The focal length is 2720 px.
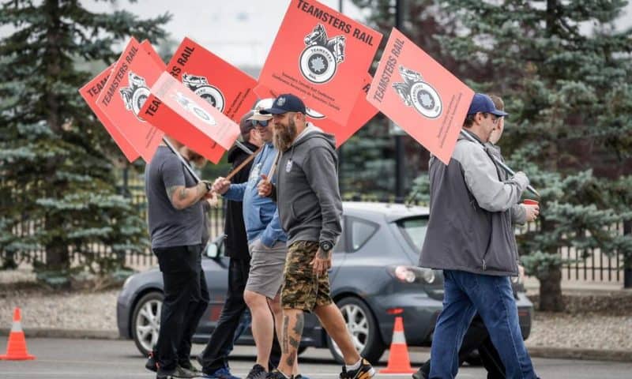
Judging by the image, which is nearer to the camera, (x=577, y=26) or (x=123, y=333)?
(x=123, y=333)

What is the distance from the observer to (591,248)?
31.3 m

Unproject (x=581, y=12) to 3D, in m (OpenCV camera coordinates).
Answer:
(3.18, -2.12, 32.59)

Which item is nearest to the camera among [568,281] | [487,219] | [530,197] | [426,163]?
[487,219]

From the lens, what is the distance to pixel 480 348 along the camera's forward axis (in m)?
17.9

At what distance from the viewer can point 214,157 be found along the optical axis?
18.7m

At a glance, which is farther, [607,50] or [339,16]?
[607,50]

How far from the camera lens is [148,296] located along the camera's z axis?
26654mm

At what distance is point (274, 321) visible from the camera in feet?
68.6

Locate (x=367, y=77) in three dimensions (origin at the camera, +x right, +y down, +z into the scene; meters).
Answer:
(0.36, -0.78, 19.02)

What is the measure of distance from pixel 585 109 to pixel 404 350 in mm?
10606

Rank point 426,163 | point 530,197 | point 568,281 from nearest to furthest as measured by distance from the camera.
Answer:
point 530,197 < point 568,281 < point 426,163

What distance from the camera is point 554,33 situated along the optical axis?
3324 cm

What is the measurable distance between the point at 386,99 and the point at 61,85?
21.7m

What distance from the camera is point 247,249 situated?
801 inches

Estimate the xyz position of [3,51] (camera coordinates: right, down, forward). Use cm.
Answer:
(-436, -192, 3798)

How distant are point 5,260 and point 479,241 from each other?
22.5m

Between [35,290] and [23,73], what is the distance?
3.06 m

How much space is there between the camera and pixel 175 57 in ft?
64.7

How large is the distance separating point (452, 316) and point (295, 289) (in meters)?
1.35

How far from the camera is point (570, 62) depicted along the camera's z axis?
107ft

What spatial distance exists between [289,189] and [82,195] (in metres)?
19.6

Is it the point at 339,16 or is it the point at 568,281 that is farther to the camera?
the point at 568,281
